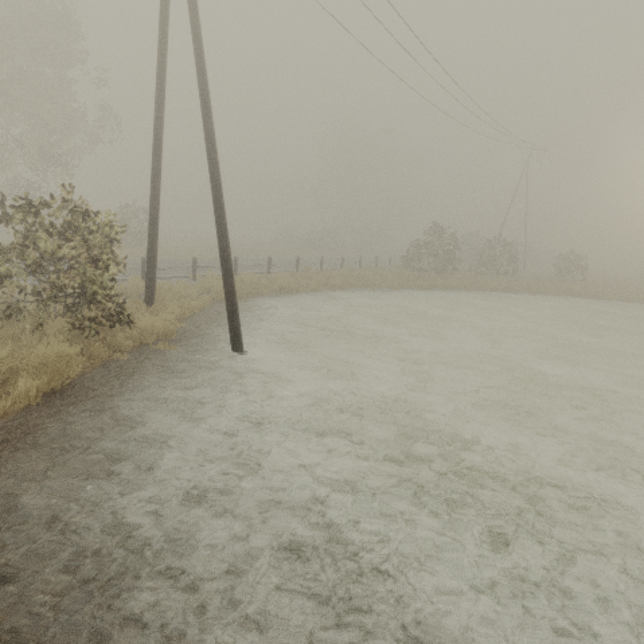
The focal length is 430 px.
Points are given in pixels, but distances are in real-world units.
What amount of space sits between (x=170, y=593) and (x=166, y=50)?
1147 centimetres

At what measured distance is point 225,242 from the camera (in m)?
9.46

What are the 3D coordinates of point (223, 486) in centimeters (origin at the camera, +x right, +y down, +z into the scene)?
(-112, 184, 484)

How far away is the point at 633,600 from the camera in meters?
4.15

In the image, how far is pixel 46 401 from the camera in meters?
6.15

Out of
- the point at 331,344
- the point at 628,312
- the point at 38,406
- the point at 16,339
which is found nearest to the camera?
the point at 38,406

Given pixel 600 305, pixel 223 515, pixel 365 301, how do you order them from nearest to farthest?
pixel 223 515 → pixel 365 301 → pixel 600 305

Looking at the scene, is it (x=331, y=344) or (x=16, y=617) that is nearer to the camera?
(x=16, y=617)

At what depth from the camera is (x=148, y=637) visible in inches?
119

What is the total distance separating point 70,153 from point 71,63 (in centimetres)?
576

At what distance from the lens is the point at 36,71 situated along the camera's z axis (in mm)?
23413

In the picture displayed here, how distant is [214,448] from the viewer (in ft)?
18.3

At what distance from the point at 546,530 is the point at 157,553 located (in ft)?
13.3

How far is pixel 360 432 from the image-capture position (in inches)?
262

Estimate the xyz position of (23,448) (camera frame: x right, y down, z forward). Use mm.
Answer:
(-3573, 1505, 4933)

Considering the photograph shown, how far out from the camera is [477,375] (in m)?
10.3

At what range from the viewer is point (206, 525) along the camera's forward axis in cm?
420

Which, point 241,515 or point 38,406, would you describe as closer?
point 241,515

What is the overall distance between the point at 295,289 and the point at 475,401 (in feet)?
40.1

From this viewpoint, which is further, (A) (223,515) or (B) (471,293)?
(B) (471,293)

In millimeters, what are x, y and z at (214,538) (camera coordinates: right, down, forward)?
(-1020, 2017, 4040)

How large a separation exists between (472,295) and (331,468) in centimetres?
2118
